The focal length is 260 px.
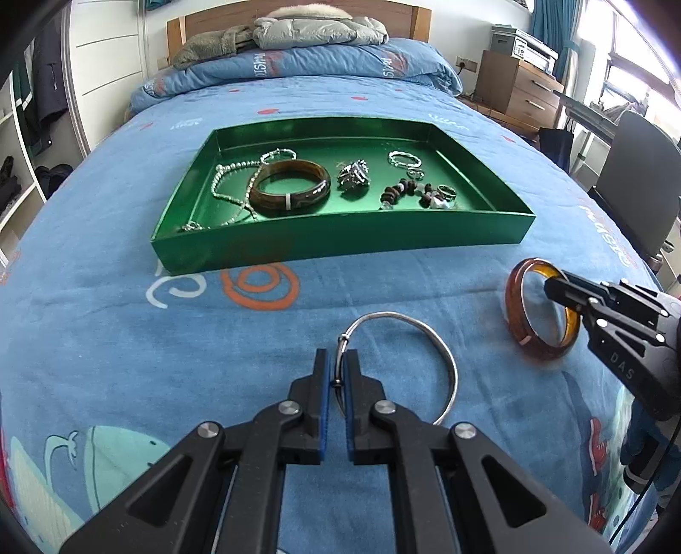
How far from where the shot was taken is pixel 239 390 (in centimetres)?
12.0

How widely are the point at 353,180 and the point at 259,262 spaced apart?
11.5 centimetres

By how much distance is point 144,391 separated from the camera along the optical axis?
11.1cm

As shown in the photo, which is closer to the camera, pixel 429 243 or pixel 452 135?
pixel 429 243

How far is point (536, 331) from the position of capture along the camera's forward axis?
14.2 cm

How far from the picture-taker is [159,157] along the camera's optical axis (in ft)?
0.966

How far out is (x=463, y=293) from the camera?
15.8cm

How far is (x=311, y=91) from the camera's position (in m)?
0.547

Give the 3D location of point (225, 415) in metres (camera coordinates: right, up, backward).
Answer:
(-0.056, -0.064, -0.112)

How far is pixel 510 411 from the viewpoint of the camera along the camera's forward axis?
0.112m

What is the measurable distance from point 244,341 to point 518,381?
0.163m

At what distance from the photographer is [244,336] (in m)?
0.136

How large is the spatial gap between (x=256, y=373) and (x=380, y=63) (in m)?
1.234

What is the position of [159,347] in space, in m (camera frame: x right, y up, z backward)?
(-0.106, -0.036, -0.127)

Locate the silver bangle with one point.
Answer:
(442, 362)

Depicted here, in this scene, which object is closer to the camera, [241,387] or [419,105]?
[241,387]

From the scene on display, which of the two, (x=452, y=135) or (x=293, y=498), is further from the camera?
(x=452, y=135)

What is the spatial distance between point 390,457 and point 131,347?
15.8 centimetres
